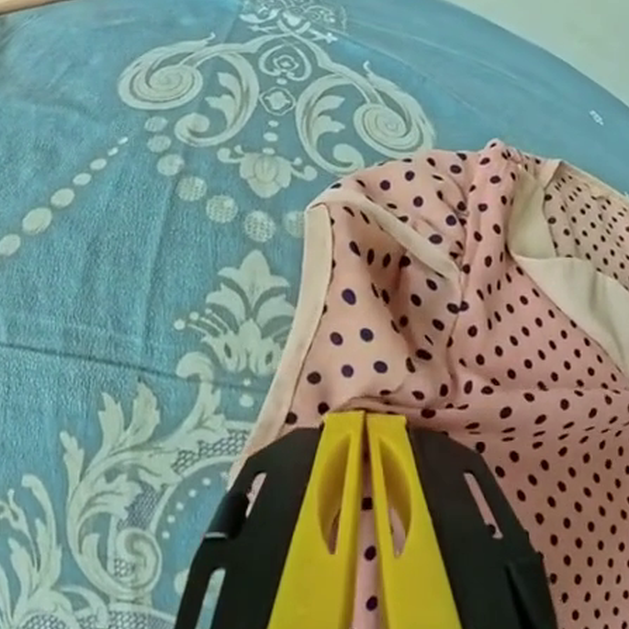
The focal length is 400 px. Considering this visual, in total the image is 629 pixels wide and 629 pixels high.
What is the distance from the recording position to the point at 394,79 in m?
0.371

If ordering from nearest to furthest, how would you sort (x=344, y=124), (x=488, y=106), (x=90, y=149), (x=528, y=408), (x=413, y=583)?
(x=413, y=583)
(x=528, y=408)
(x=90, y=149)
(x=344, y=124)
(x=488, y=106)

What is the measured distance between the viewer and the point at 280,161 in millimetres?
292

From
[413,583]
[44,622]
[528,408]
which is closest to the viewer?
[413,583]

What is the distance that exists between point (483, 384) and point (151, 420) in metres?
0.195

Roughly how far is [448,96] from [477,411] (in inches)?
13.13

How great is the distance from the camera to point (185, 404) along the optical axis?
206 millimetres

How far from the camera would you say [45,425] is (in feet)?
0.608

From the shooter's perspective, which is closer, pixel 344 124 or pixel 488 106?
pixel 344 124

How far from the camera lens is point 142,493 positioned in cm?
18.1

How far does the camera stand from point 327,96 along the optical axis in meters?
0.336

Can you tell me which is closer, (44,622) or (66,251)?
(44,622)

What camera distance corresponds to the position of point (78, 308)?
0.218 meters

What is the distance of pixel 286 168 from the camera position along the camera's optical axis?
29.1 cm

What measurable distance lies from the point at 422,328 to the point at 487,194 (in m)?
0.124

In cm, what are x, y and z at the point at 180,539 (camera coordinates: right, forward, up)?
(-7.3, 17.4, -11.0)

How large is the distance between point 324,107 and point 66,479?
329 mm

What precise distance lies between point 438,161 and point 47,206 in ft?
0.905

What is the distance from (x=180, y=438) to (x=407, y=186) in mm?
214

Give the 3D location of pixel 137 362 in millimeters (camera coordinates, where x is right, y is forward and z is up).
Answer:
(-99, 211, -22)

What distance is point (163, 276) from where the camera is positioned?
23.6 centimetres

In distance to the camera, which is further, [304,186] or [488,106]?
[488,106]

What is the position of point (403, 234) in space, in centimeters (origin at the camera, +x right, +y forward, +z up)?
(5.4, 24.8, 5.2)
